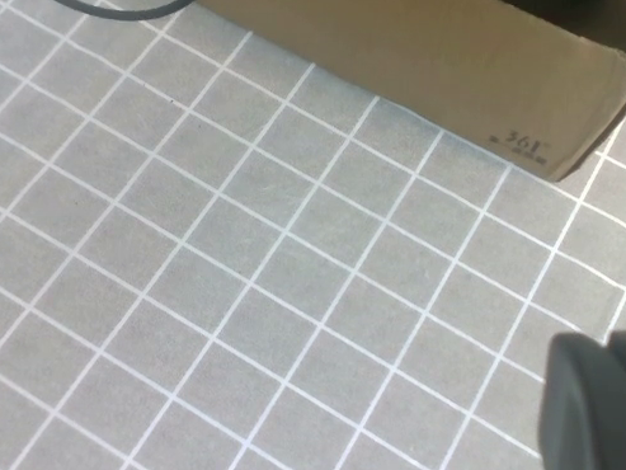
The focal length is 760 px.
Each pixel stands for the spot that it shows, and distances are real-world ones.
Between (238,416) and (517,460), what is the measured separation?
153mm

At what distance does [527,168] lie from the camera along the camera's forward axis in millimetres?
483

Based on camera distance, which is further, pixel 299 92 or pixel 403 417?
pixel 299 92

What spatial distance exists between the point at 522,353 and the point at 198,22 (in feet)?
0.979

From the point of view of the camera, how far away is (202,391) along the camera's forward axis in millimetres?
418

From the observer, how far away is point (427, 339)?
439 millimetres

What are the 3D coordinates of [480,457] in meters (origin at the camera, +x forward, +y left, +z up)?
(0.415, -0.091, -0.121)

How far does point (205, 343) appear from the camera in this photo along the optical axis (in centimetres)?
42.8

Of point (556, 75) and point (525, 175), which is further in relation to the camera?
point (525, 175)

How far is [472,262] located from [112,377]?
0.219 metres

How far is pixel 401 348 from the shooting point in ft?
1.430

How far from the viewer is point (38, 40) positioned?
501 mm

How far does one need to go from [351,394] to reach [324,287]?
0.064m

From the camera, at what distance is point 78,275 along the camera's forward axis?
0.439m

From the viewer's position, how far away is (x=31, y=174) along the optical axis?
0.462 meters

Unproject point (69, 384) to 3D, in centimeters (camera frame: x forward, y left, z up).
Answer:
(41.4, 13.2, -8.1)

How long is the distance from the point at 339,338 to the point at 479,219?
11.8 centimetres

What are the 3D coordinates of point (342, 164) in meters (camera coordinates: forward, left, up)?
(0.481, -0.018, 0.044)

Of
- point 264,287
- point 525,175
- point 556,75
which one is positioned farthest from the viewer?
point 525,175

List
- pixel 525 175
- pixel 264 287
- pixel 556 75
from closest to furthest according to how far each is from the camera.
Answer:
pixel 556 75 → pixel 264 287 → pixel 525 175

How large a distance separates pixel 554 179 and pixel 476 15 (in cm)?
13.6

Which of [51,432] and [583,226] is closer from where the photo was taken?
[51,432]

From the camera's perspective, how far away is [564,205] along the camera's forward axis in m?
0.481
